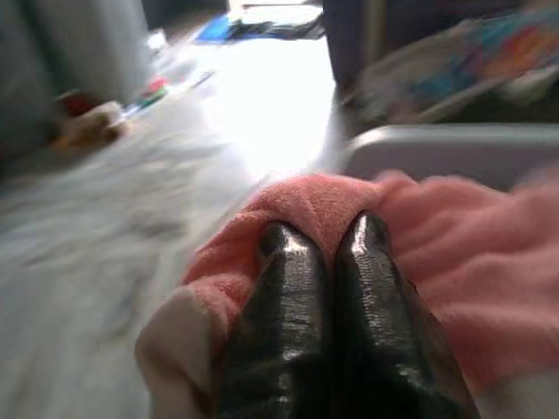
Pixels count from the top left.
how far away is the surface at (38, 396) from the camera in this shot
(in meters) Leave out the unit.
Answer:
0.861
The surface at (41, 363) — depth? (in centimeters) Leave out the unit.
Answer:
90.0
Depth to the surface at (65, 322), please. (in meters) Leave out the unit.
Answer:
0.955
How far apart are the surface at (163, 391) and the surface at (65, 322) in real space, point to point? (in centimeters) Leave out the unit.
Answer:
101.6
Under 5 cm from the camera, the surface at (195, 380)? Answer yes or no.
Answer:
No
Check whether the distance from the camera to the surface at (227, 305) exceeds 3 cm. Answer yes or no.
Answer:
Yes
